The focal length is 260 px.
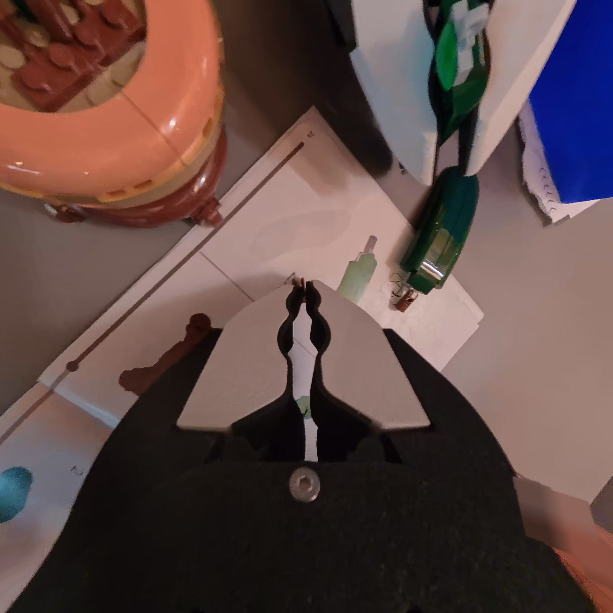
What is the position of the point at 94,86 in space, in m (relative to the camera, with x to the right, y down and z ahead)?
(-0.053, -0.055, 0.064)

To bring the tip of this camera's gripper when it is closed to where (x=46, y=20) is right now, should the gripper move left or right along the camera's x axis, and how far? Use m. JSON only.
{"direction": "left", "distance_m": 0.054}

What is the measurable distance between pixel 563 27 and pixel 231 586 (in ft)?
0.886

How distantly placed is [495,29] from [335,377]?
11.6 cm

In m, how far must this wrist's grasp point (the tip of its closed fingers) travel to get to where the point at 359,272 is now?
0.040

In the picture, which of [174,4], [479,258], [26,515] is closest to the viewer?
[174,4]

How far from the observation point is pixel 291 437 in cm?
15.2

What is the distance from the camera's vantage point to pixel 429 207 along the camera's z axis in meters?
0.161

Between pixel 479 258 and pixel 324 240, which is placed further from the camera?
pixel 479 258

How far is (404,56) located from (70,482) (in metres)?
0.235

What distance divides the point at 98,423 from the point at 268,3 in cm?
23.2

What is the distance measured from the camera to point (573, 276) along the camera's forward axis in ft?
0.665

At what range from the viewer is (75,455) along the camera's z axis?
13.0 centimetres

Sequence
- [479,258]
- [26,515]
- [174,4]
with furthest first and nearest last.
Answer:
[479,258] → [26,515] → [174,4]

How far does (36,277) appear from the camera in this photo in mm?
121

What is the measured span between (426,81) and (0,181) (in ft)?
0.421

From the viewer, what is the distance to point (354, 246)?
0.515ft

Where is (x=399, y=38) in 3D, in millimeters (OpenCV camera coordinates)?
(31, -88, 84)

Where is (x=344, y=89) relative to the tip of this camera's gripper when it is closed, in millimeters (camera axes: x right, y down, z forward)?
(23, -113, 3)

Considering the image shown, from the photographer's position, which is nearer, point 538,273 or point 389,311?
point 389,311

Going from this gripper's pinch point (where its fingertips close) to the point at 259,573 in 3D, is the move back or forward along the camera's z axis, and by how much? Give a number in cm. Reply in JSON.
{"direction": "back", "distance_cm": 10.4}

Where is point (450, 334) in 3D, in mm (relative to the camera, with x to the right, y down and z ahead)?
(101, 19, 180)

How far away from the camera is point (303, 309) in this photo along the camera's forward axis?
0.501ft

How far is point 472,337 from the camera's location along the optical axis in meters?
0.185

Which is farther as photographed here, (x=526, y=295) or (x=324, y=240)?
(x=526, y=295)

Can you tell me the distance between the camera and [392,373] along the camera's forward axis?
3.04 inches

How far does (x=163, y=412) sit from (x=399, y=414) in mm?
60
